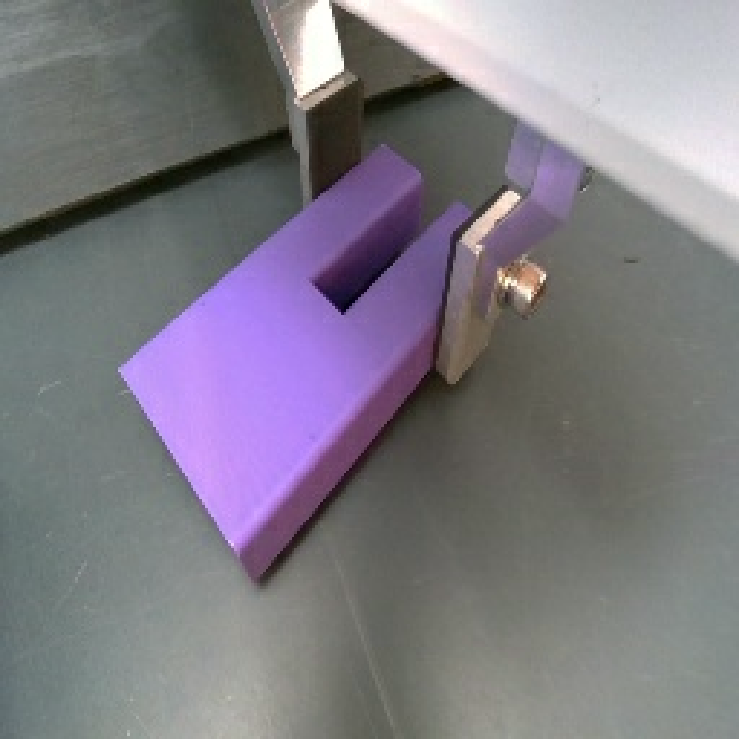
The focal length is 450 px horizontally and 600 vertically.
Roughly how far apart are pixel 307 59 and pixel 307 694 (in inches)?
5.25

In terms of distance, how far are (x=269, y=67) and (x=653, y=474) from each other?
0.175m

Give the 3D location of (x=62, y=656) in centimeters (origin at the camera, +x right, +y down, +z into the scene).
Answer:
(-7.3, 5.2, 11.0)

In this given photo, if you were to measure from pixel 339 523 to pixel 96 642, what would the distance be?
0.064 m

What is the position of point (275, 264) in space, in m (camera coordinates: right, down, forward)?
(-0.026, -0.025, 0.141)

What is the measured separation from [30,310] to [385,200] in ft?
0.415

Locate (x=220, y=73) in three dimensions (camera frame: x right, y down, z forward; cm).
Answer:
(-5.5, -8.8, 17.6)

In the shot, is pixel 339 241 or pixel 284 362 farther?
pixel 339 241

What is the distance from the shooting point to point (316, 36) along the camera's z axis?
13.7 centimetres

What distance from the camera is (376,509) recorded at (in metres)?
0.127

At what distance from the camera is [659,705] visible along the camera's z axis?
0.107 metres

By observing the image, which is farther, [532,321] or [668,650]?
[532,321]

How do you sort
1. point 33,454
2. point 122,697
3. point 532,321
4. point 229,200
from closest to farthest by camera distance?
point 122,697 < point 33,454 < point 532,321 < point 229,200

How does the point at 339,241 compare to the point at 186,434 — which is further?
the point at 339,241

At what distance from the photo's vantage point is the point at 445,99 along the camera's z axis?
210mm

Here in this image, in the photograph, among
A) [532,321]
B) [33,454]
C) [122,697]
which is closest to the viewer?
[122,697]

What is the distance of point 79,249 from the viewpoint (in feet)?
0.551

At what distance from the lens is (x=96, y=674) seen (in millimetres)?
108

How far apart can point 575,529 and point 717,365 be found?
0.072 m

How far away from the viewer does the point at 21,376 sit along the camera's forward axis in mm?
144

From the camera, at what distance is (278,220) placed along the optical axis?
17.5 cm

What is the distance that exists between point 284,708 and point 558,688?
0.066 m

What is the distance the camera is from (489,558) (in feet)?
0.398
